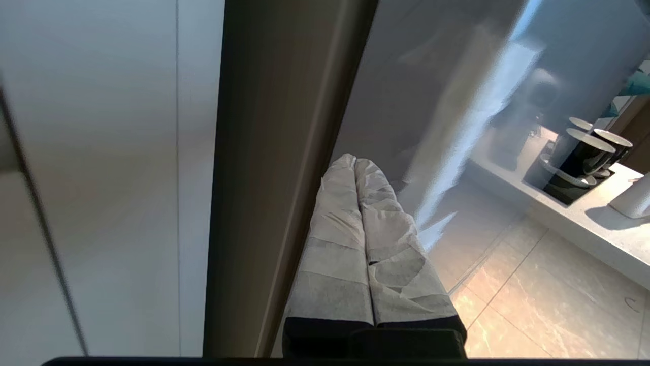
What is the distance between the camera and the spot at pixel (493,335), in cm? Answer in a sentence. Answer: The spot at pixel (493,335) sits 132.2 centimetres from the camera.
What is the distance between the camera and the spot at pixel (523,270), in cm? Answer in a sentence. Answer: The spot at pixel (523,270) sits 164.7 centimetres from the camera.
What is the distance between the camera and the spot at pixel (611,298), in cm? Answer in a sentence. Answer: The spot at pixel (611,298) sits 161.7 centimetres from the camera.
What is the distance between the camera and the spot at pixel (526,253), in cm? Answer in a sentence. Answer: The spot at pixel (526,253) sits 175.8 centimetres from the camera.
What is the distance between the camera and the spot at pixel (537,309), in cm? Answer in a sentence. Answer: The spot at pixel (537,309) sits 147.1 centimetres from the camera.
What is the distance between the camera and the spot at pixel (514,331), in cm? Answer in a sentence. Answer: The spot at pixel (514,331) sits 135.6 centimetres from the camera.
